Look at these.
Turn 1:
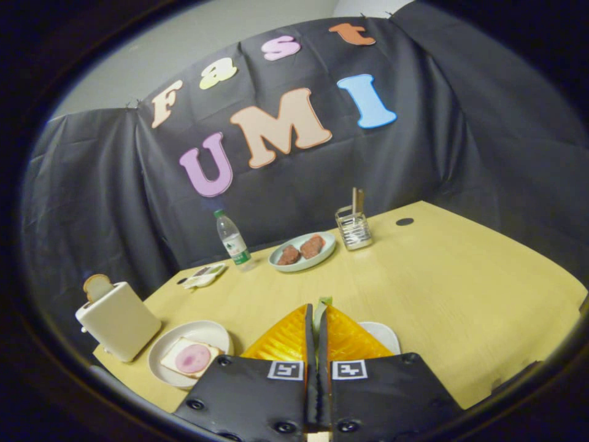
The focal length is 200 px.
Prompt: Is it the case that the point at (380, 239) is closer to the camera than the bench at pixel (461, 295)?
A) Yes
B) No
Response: B

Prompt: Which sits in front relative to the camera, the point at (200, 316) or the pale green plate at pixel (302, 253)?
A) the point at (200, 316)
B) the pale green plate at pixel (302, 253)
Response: A

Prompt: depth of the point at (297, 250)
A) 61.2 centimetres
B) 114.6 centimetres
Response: A

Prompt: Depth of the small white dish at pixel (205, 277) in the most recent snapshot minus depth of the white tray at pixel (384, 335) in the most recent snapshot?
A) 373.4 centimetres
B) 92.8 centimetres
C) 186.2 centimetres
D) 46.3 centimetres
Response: D

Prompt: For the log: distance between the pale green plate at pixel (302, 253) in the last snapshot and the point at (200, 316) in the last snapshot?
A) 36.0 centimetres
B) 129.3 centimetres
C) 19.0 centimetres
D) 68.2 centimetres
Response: A

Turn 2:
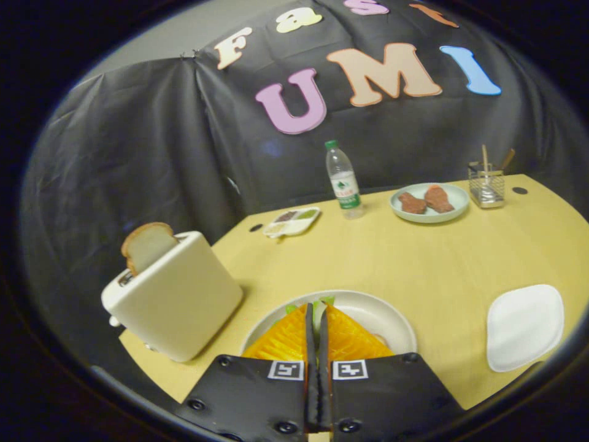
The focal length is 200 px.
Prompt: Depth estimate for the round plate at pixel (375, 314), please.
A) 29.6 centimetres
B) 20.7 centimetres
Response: B

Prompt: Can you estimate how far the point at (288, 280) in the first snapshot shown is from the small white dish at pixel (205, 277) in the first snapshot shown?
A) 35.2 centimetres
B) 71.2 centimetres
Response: A

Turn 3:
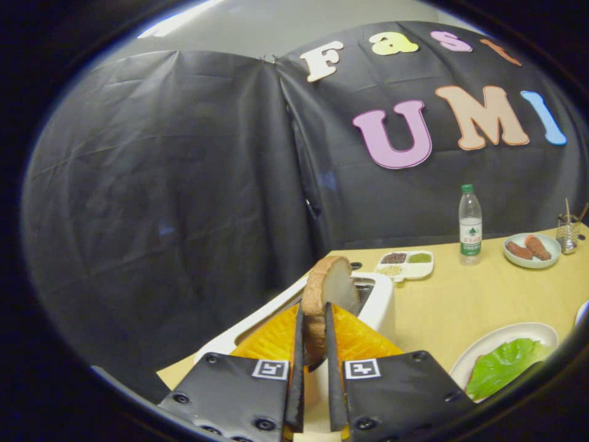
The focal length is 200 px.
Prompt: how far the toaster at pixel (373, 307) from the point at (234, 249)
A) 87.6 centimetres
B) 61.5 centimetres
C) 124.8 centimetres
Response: B

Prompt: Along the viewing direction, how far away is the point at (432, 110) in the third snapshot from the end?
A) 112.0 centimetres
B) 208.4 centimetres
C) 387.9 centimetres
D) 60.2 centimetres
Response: D

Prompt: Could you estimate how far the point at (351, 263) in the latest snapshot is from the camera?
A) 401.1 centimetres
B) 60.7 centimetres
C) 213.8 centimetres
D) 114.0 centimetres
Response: B

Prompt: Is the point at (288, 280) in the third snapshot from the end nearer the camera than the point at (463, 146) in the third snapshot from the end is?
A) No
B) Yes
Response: B

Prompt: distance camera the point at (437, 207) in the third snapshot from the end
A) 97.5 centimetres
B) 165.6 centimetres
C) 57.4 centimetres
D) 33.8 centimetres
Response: C

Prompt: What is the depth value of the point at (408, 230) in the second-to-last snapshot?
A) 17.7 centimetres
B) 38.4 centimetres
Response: B

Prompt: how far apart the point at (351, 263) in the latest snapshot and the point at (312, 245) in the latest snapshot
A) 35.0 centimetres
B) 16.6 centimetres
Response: A

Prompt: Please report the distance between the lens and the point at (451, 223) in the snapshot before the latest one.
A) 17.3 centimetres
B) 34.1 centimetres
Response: B

